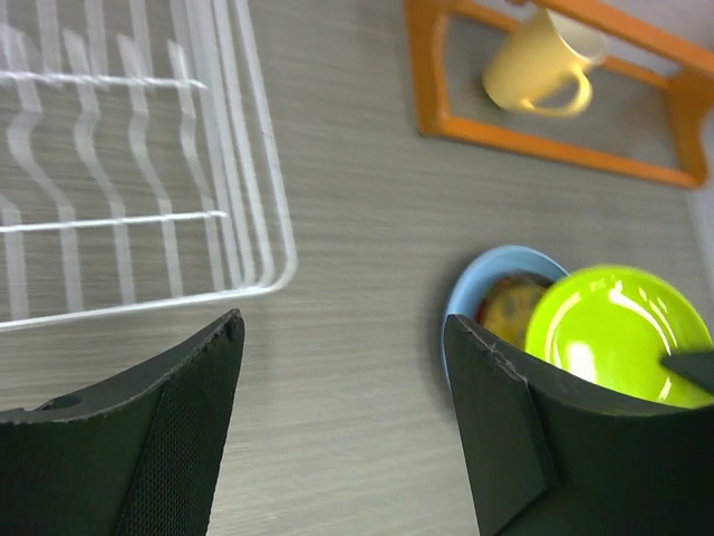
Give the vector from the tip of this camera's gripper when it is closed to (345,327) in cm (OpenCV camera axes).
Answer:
(-0.7, 3.0, 22.0)

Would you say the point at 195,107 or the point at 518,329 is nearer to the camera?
the point at 195,107

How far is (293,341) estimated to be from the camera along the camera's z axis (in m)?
0.35

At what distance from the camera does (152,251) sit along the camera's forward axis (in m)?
0.32

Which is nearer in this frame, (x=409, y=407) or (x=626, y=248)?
(x=409, y=407)

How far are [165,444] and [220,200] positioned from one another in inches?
11.51

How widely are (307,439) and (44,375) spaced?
183mm

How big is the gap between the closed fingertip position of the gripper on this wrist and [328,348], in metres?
0.21

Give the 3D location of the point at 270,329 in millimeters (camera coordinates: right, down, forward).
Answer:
(-69, 47, 343)

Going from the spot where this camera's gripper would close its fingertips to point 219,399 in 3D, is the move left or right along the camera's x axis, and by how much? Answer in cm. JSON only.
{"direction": "left", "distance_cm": 3.5}

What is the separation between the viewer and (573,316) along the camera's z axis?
36.9 cm

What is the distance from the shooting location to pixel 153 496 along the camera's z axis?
7.9 centimetres

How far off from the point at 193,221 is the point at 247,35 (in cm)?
19.0

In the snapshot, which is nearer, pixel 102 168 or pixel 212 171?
pixel 102 168

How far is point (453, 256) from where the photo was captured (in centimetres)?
43.3

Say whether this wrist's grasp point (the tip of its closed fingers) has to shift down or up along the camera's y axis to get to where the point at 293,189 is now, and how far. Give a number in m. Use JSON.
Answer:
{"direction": "up", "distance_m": 0.089}

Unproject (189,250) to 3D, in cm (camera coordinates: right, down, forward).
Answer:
(-12.9, -1.5, 33.2)

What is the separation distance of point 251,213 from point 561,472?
0.32 m

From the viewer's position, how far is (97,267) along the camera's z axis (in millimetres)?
304

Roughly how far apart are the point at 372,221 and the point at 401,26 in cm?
24.1

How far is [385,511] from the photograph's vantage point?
0.34m

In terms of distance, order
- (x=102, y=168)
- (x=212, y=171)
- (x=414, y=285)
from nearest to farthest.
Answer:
(x=102, y=168)
(x=212, y=171)
(x=414, y=285)

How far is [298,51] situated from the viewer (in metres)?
0.42

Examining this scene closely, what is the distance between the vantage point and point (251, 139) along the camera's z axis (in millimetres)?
376

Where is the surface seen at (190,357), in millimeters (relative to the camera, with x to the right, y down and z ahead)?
(-39, 20, 101)

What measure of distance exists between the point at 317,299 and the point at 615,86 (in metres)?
0.56

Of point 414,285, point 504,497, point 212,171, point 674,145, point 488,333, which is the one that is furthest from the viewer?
point 674,145
